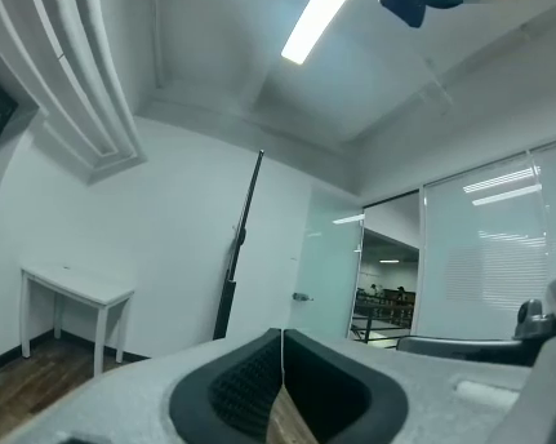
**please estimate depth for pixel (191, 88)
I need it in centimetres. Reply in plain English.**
From the lens, pixel (191, 88) is about 223.8 centimetres away.

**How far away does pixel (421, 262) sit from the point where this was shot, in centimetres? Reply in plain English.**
The estimated depth of pixel (421, 262) from the camera is 163.0 centimetres.

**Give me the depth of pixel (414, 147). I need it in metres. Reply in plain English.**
Seen from the camera, pixel (414, 147) lies at a depth of 2.037 metres.

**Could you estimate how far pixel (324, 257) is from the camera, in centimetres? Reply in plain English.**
In this image, the depth of pixel (324, 257) is roughly 227.5 centimetres.

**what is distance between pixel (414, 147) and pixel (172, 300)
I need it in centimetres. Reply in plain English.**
A string stretched from pixel (414, 147) to pixel (172, 300) would measure 320.7 centimetres.

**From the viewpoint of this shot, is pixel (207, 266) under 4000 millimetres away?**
yes

